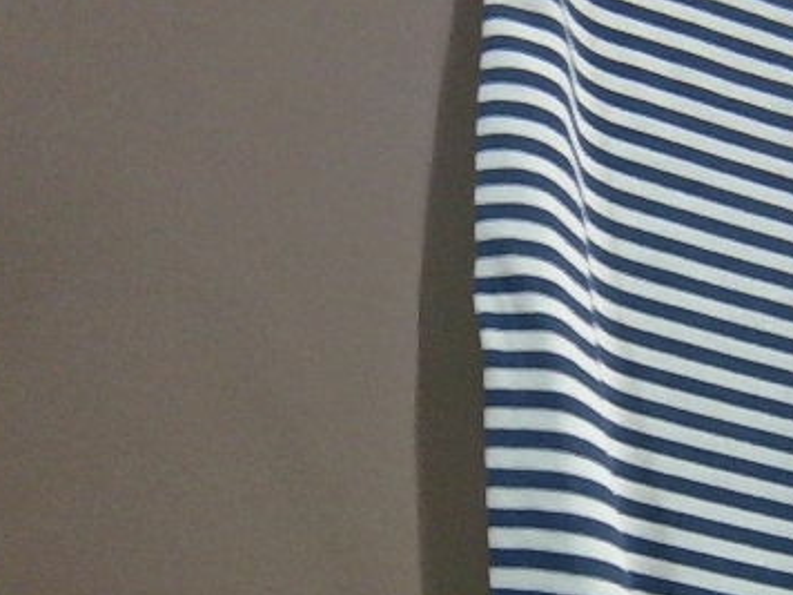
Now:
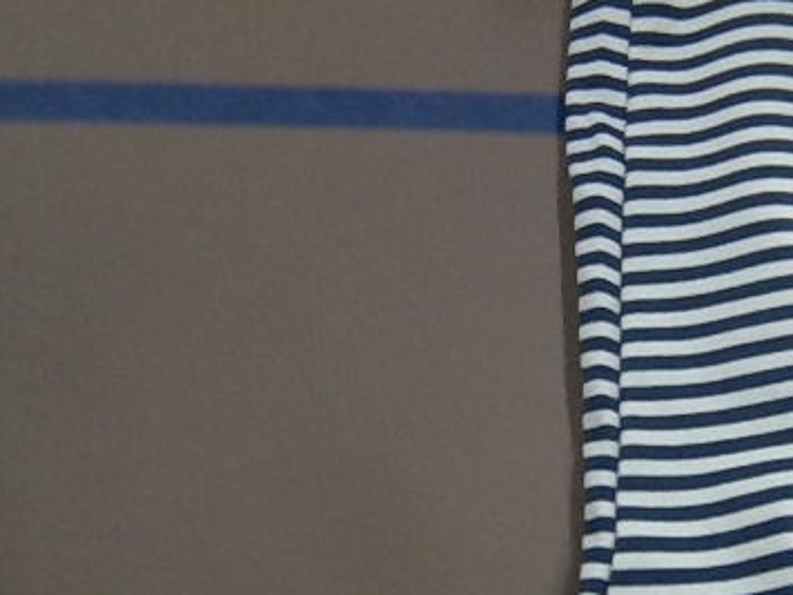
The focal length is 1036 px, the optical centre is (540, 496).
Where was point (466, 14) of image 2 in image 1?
out of view
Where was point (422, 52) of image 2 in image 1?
out of view
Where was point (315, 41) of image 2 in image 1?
out of view
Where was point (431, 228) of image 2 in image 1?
out of view
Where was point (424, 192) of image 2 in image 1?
out of view
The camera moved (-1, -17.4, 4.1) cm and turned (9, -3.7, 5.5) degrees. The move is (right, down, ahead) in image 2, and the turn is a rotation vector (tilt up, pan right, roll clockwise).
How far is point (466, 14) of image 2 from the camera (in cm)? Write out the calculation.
In image 1: out of view, so can't triangulate
Depth by eye ~ 23.5 cm
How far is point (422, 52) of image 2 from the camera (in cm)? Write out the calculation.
In image 1: out of view, so can't triangulate
Depth by eye ~ 23.1 cm
